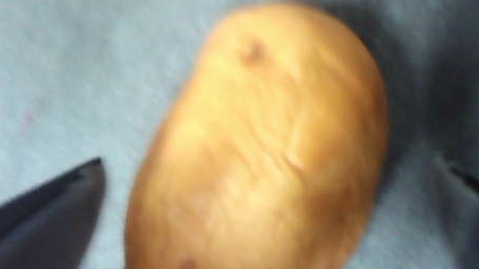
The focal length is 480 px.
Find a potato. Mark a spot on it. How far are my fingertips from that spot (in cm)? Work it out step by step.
Where the fingertips would meet: at (278, 170), depth ≈ 13.4 cm
Potato: at (260, 165), depth ≈ 10.1 cm
Ahead = object depth − fingertip depth = 10.1 − 13.4 = -3.3 cm
Right of the fingertips ≈ -0.4 cm
Down from the fingertips ≈ -0.7 cm
Straight-line distance = √(ahead² + right² + down²) = √((-3.3)² + (-0.4)² + (-0.7)²) = 3.4 cm
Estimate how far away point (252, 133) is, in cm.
10.3
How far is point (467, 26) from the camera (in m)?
0.144
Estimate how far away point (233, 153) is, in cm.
10.2
